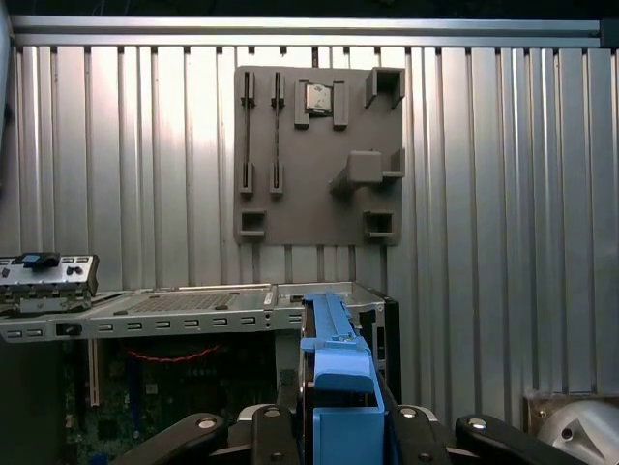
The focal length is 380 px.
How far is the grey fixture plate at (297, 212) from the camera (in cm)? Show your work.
Physical size: about 21.6 cm
Edges: (319, 69), (319, 244)
Apparent size = 244 - 69 = 175 px
Depth = focal length * physical size / apparent size = 380 * 21.6 / 175 = 46.9 cm
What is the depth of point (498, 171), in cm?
49.2
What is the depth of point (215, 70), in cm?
47.1
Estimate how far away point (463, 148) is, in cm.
48.9
